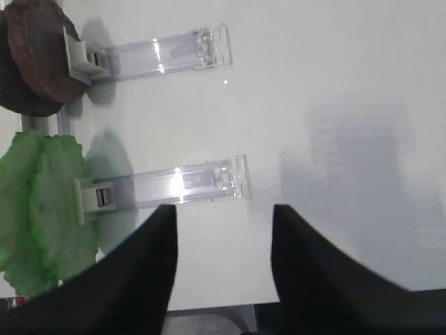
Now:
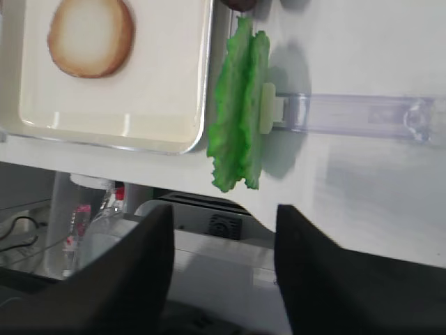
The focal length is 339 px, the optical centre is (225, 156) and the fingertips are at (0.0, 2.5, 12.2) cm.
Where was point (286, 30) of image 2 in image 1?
[100, 122]
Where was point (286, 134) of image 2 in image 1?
[119, 214]
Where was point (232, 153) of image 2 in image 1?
[32, 259]
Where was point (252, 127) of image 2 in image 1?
[51, 228]
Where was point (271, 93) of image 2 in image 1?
[77, 188]
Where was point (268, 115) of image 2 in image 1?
[80, 207]
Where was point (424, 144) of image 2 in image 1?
[234, 199]
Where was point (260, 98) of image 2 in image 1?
[73, 193]
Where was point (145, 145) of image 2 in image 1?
out of view
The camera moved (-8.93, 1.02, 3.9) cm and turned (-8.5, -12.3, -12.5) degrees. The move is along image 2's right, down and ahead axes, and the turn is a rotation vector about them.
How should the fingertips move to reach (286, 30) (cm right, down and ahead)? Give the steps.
Same point in image 1: (100, 122)
Lens distortion: small
Without the rotation = (100, 122) rotated by (8.5, 12.3, 12.5) degrees = (190, 55)
Parallax in x = 190 - 286 = -96 px
Pixels from centre = 190 - 225 = -35 px
Depth = (focal length × move right - pixels from centre × move ahead) / parallax = (339 × (-8.93) - (-35) × 3.9) / (-96) = (-3027.27 - (-136.5)) / (-96) = -2890.77 / (-96) = 30.1 cm
Right of the camera = (x - centre x) × depth / focal length = (286 - 225) × 30.1 / 339 = 5.4 cm
Down from the camera = (y - centre y) × depth / focal length = (30 - 156) × 30.1 / 339 = -11.2 cm
From the fingertips = (right, down, depth) - fingertips = (5.4, -11.2, 30.1) - (0.0, 2.5, 12.2) = (5.4, -13.7, 17.9) cm
Would closing now pinch that exact spot? no
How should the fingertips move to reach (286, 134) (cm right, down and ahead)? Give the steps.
Same point in image 1: (119, 214)
Lens distortion: small
Without the rotation = (119, 214) rotated by (8.5, 12.3, 12.5) degrees = (191, 147)
Parallax in x = 191 - 286 = -95 px
Pixels from centre = 191 - 225 = -34 px
Depth = (focal length × move right - pixels from centre × move ahead) / parallax = (339 × (-8.93) - (-34) × 3.9) / (-95) = (-3027.27 - (-132.6)) / (-95) = -2894.67 / (-95) = 30.5 cm
Right of the camera = (x - centre x) × depth / focal length = (286 - 225) × 30.5 / 339 = 5.5 cm
Down from the camera = (y - centre y) × depth / focal length = (134 - 156) × 30.5 / 339 = -2.0 cm
From the fingertips = (right, down, depth) - fingertips = (5.5, -2.0, 30.5) - (0.0, 2.5, 12.2) = (5.5, -4.5, 18.3) cm
Would closing now pinch that exact spot? no
